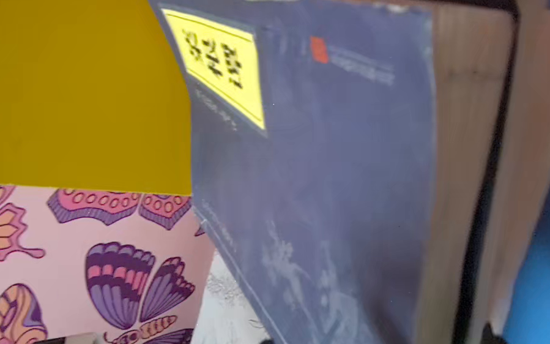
- From where this photo was taken, how far away is pixel (356, 83)?
- 8.5 centimetres
- Let me know the depth of pixel (206, 301).
- 68.3 centimetres
- Which object lies further away from the lens, pixel (359, 300) or pixel (131, 297)?
- pixel (131, 297)
- Pixel (158, 24) — depth?
- 23.0 centimetres
- Guess how far pixel (60, 274) is from the lens.
- 67.5 centimetres
